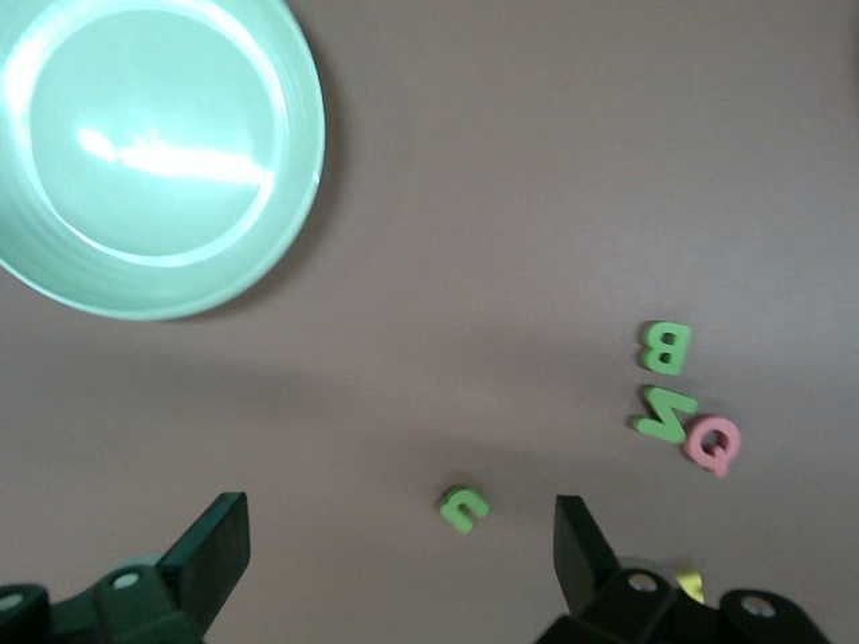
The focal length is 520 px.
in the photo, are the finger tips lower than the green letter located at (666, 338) Yes.
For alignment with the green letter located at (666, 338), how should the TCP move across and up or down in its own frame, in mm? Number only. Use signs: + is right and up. (153, 42)
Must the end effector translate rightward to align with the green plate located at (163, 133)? No.
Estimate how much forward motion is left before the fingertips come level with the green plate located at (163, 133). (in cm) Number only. 13.6
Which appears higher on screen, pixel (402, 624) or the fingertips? The fingertips.
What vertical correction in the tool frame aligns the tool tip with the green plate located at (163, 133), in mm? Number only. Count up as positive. 159
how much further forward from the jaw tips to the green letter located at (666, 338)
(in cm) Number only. 15.9
